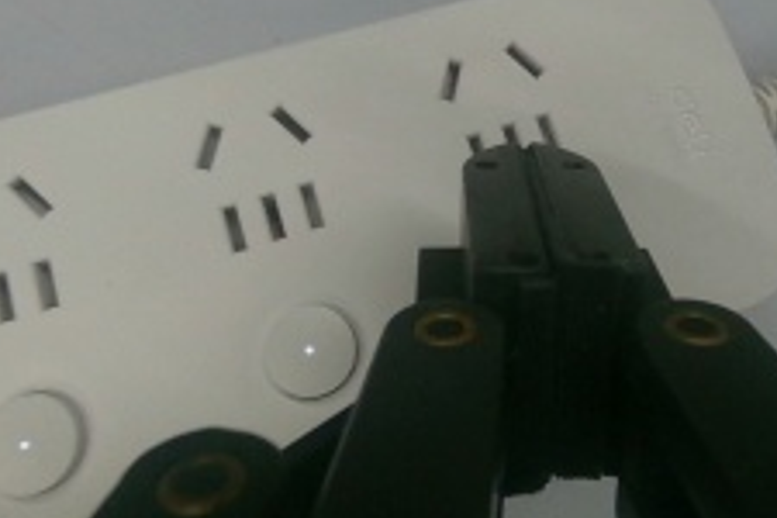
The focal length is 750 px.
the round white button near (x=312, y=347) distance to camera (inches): 4.8
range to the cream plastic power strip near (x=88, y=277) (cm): 12.1
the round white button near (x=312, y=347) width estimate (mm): 15
